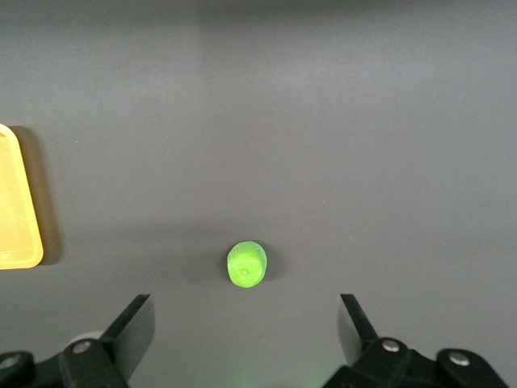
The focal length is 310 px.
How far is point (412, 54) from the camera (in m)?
0.513
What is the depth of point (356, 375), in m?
0.085
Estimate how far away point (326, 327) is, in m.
0.628
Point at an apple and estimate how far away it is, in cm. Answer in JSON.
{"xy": [247, 264], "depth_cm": 53.4}
